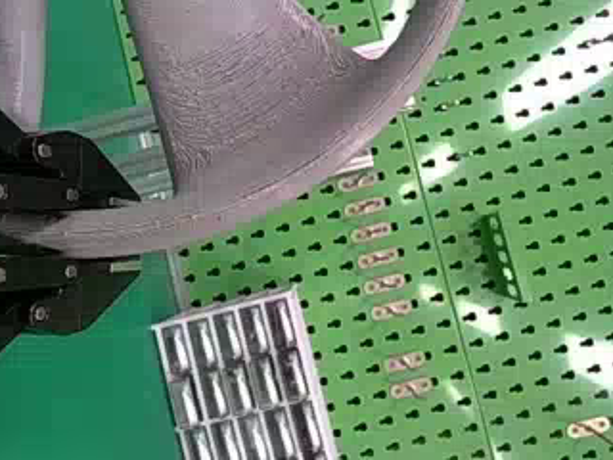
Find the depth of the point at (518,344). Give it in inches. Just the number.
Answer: 30.0
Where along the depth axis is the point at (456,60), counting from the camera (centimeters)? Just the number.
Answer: 79.6
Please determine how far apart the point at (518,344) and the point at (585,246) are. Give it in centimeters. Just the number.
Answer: 22.3
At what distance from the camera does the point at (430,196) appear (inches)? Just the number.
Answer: 30.9
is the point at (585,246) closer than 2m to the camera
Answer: Yes
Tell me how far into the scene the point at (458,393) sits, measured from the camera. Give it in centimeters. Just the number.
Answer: 76.2
